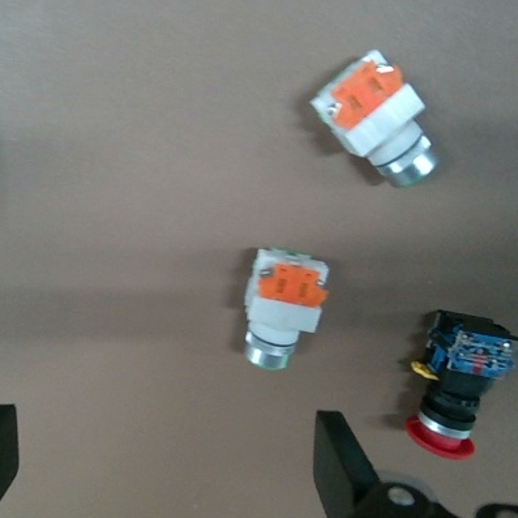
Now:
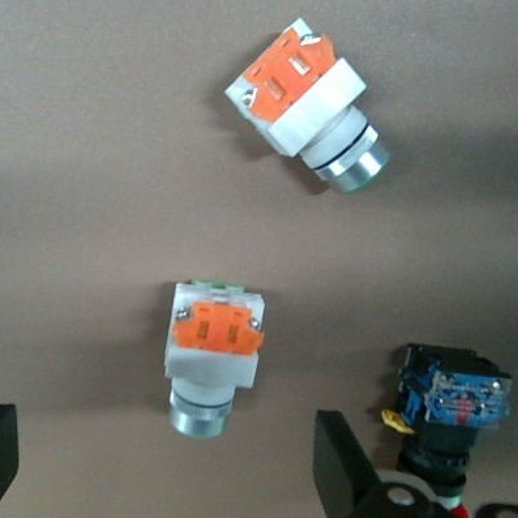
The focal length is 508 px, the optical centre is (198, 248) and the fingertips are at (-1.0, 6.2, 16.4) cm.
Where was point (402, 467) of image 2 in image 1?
[424, 407]
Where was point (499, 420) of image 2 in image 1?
[506, 372]
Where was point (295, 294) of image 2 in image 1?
[351, 263]
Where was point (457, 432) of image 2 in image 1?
[472, 380]
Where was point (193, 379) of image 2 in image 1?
[269, 323]
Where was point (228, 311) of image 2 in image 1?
[302, 272]
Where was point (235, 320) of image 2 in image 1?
[306, 279]
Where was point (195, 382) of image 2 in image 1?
[269, 326]
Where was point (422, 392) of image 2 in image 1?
[446, 346]
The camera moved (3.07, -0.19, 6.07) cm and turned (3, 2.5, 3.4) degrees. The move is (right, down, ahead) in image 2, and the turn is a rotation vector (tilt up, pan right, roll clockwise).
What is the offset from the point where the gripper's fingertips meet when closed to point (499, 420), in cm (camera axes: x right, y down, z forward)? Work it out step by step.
In image 1: (506, 372)
Lens distortion: small
Corrected for the turn = (506, 372) rotated by (-3, -2.5, -3.4) degrees = (488, 379)
Shift in y = 379 - 420 = -41 px
Pixels from centre = 379 - 248 = 131 px
Depth = (focal length * move down - pixels from centre * move ahead) / shift = (508 * (-0.19) - 131 * 6.07) / (-41) = (-96.52 - 795.17) / (-41) = -891.69 / (-41) = 21.7 cm
Right of the camera ≈ 13.0 cm
Down from the camera ≈ 7.5 cm
From the fingertips = (right, down, depth) - fingertips = (13.0, 7.5, 21.7) - (-1.0, 6.2, 16.4) = (14.0, 1.3, 5.3) cm
Is that point where the fingertips would close? no
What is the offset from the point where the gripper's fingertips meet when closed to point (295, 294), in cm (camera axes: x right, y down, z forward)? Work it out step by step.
In image 1: (351, 263)
Lens distortion: small
Corrected for the turn = (351, 263) rotated by (-3, -2.5, -3.4) degrees = (329, 281)
Shift in x = 329 - 295 = 34 px
Pixels from centre = 329 - 198 = 131 px
Depth = (focal length * move right - pixels from centre * move ahead) / shift = (508 * 3.07 - 131 * 6.07) / 34 = (1559.56 - 795.17) / 34 = 764.39 / 34 = 22.5 cm
Right of the camera = (x - centre x) * depth / focal length = (295 - 198) * 22.5 / 508 = 4.3 cm
Down from the camera = (y - centre y) * depth / focal length = (294 - 248) * 22.5 / 508 = 2.0 cm
From the fingertips = (right, down, depth) - fingertips = (4.3, 2.0, 22.5) - (-1.0, 6.2, 16.4) = (5.3, -4.2, 6.1) cm
Is that point where the fingertips would close? no
